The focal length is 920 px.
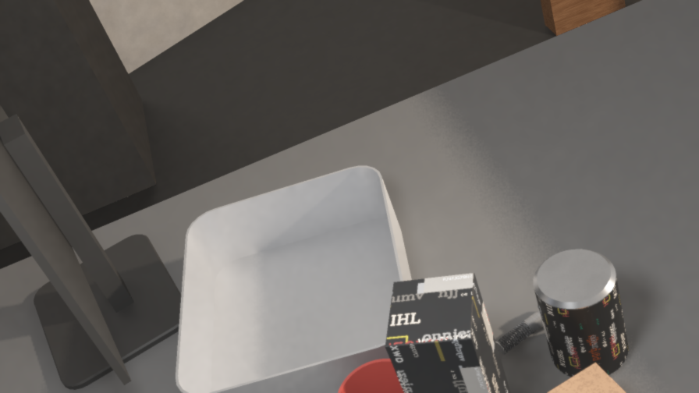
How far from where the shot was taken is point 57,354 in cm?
112.3

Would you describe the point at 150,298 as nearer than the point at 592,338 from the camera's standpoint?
No

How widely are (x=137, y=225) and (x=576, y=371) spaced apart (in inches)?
26.60

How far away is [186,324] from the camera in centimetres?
99.6

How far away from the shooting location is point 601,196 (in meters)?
1.06

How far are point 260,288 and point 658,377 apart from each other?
47.3 cm

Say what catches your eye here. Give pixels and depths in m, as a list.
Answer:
- can [581,311]: 0.814 m
- bin [289,287]: 1.100 m
- monitor [51,240]: 0.915 m

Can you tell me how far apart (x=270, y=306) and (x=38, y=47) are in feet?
5.96

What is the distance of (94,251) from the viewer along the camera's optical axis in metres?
1.09

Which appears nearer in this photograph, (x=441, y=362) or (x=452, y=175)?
(x=441, y=362)

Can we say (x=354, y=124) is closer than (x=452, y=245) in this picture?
No

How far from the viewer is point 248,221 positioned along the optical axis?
3.721ft

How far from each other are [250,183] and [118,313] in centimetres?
26.3

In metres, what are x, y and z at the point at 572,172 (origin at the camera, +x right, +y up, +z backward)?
(0.267, 0.029, -1.109)

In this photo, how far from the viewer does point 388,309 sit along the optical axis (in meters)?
1.02

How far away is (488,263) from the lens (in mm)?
1036

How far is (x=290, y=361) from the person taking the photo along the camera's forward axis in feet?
3.31

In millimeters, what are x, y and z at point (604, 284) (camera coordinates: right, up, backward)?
(226, -78, -818)
